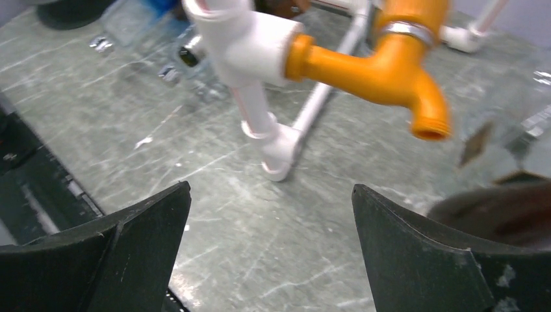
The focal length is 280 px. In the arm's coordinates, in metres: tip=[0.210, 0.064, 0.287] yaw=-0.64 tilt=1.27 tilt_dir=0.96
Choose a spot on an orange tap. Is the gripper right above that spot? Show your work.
Orange tap: at (397, 72)
Where the gripper would land: (294, 243)
Offset right in the image ~ 0.069 m
Offset up in the image ~ 0.058 m
Image right, in the arm's axes = (cos(yaw), sin(yaw)) = (cos(-0.64), sin(-0.64)) = (0.802, -0.597)
Image up, in the arm's axes = (-sin(yaw), cos(yaw)) = (0.597, 0.802)
Move = offset right * image right + offset up * image up = 0.069 * (0.802, -0.597) + 0.058 * (0.597, 0.802) = (0.090, 0.005) m
Goal = tip + move = (0.210, 0.064) + (0.090, 0.005) = (0.300, 0.069) m
Length of the move = sqrt(0.090**2 + 0.005**2) = 0.090 m
Lined up (within 0.02 m)? 0.090 >= 0.02, so no
